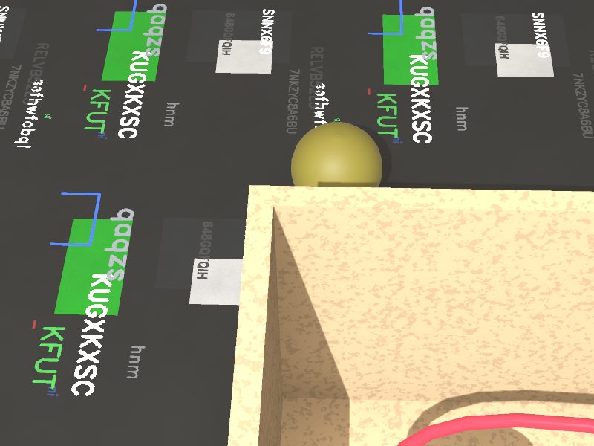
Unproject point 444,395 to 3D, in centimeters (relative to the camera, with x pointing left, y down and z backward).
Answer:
(-8.1, 9.4, -63.2)

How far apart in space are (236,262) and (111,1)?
26.6 centimetres

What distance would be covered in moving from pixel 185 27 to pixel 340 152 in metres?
0.21

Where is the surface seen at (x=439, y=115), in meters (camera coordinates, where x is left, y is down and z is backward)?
(-0.096, -0.073, -0.779)

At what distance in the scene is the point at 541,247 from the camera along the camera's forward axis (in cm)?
52.7

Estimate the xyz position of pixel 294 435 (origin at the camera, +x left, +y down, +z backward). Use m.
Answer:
(0.001, 0.116, -0.625)

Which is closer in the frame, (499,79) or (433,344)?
(433,344)

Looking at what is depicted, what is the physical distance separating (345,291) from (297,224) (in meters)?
0.06

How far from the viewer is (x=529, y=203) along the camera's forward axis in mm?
509

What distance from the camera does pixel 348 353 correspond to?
1.976 feet

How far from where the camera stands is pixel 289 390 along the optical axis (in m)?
0.63

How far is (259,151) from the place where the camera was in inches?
29.97

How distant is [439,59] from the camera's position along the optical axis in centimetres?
81.4

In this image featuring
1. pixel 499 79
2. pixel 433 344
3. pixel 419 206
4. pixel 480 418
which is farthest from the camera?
pixel 499 79

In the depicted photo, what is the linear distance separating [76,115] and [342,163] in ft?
0.68

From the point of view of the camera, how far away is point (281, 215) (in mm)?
516

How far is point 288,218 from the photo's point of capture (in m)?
0.52

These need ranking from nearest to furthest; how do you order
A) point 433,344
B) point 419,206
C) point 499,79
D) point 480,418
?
point 419,206 < point 480,418 < point 433,344 < point 499,79

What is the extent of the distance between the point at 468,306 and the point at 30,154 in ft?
1.11

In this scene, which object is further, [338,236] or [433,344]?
[433,344]

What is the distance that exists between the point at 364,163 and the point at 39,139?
22.9cm

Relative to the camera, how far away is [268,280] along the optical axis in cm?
48.4
